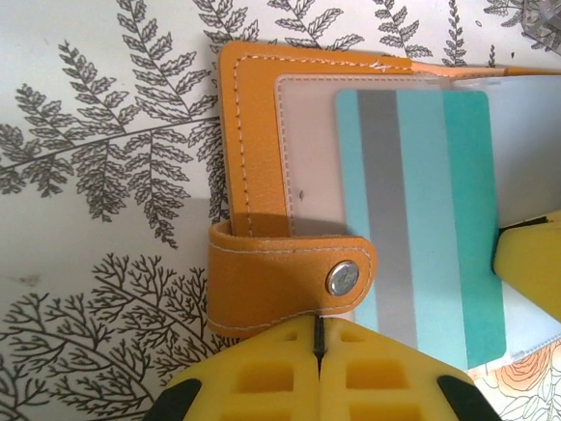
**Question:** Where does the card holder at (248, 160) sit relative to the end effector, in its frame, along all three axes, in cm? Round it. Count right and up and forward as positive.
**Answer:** (-2, 4, 1)

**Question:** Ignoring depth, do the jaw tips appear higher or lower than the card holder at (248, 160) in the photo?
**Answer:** lower

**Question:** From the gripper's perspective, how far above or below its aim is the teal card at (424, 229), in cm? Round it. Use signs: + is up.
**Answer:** 2

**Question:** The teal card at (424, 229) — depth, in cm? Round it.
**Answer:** 11

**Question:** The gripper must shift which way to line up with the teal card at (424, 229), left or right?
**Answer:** right

